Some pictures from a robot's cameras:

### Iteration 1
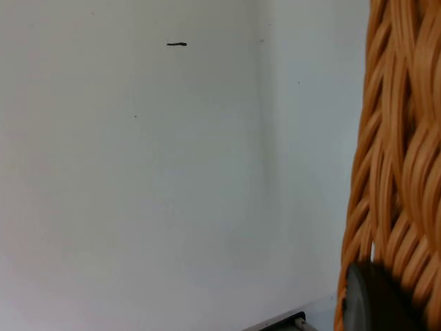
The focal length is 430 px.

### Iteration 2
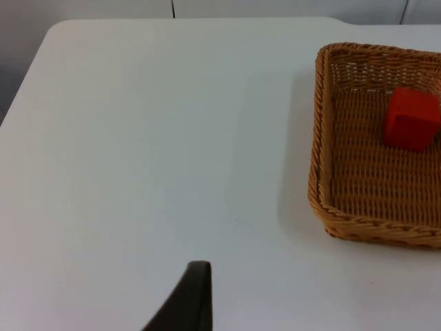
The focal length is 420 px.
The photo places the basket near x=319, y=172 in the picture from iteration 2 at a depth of 43.4 cm.
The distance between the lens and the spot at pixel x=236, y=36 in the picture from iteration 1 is 32.3 cm.
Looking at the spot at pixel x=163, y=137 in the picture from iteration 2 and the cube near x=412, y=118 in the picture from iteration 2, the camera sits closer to the cube near x=412, y=118 in the picture from iteration 2.
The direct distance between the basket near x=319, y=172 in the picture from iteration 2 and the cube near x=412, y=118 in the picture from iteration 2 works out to 14.0 cm.
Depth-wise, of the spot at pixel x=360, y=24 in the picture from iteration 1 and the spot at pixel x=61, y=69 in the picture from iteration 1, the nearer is the spot at pixel x=61, y=69 in the picture from iteration 1.
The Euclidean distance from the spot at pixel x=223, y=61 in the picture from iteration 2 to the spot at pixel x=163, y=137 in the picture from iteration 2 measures 18.7 cm.
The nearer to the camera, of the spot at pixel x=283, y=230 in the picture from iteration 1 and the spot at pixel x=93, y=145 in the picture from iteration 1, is the spot at pixel x=93, y=145 in the picture from iteration 1.
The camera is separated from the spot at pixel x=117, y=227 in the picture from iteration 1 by 30.8 cm.
